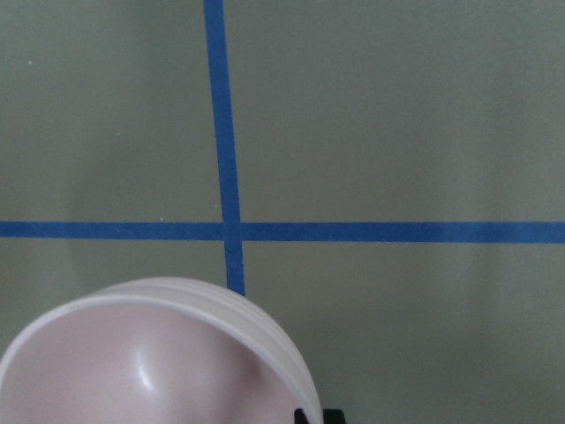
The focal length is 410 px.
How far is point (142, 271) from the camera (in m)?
0.23
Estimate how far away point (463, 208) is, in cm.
18.9
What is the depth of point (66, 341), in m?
0.16
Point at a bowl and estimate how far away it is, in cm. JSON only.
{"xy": [163, 351], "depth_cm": 18.4}
